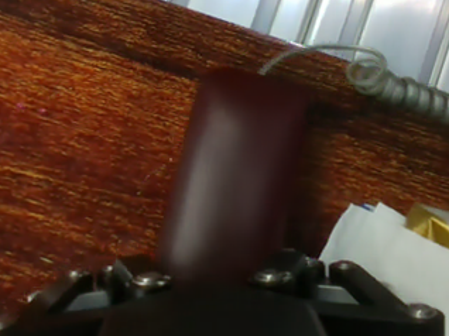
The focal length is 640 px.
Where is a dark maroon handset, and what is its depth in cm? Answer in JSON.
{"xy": [222, 233], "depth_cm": 24.9}
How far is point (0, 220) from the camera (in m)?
0.272
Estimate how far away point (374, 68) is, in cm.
28.2
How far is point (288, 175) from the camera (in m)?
0.257
